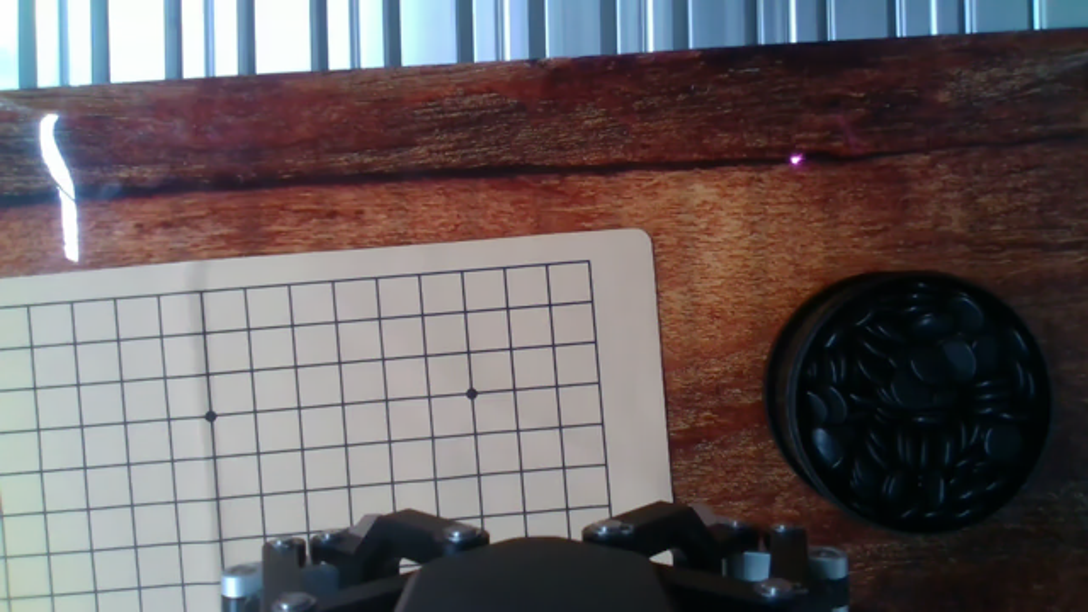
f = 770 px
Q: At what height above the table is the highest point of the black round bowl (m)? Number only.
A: 0.051
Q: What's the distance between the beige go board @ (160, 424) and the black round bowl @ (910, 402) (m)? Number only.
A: 0.394
